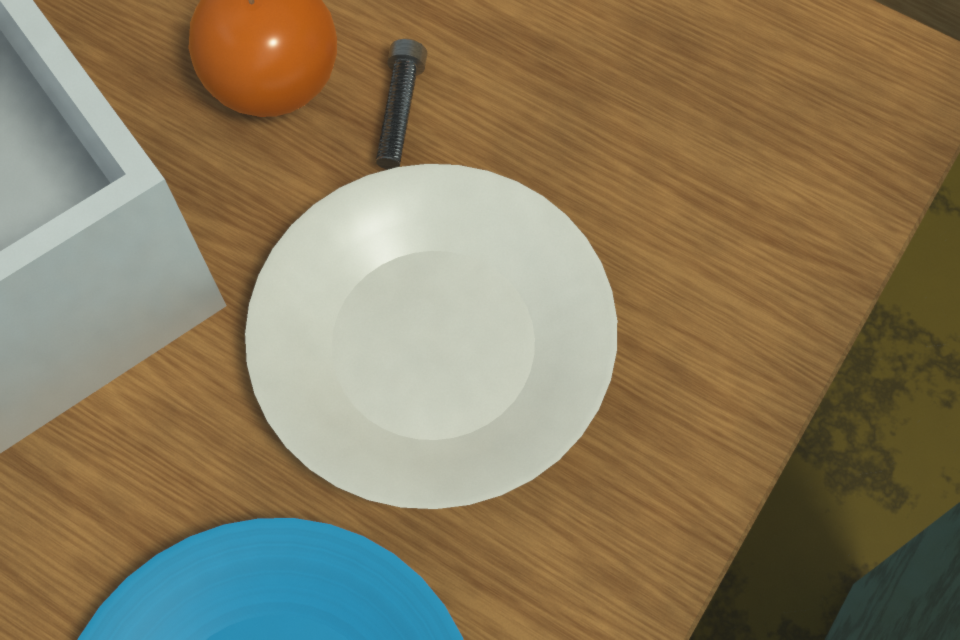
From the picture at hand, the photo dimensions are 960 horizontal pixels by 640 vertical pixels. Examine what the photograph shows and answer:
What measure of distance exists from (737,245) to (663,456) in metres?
0.11

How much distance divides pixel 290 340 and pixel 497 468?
10.9 cm

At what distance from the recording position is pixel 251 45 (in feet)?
1.90

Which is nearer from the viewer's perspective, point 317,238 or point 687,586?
point 687,586

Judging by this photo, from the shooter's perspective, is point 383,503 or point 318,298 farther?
point 318,298

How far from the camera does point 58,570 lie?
0.55 metres

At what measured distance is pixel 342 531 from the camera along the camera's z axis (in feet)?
1.75

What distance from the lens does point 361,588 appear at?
1.742 ft

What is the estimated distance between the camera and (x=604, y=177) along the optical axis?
2.027 feet

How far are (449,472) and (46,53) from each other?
0.768ft

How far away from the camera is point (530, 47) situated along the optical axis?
2.122 feet

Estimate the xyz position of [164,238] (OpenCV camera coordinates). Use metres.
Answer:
(-0.126, -0.032, 0.516)

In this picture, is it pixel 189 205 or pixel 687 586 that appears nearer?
pixel 687 586

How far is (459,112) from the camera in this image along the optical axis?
24.91 inches

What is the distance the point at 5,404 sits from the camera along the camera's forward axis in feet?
1.77

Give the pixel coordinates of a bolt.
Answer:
[399, 99]

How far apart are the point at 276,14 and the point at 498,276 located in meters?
0.15

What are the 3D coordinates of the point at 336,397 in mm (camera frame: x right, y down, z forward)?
(-63, 34, 570)
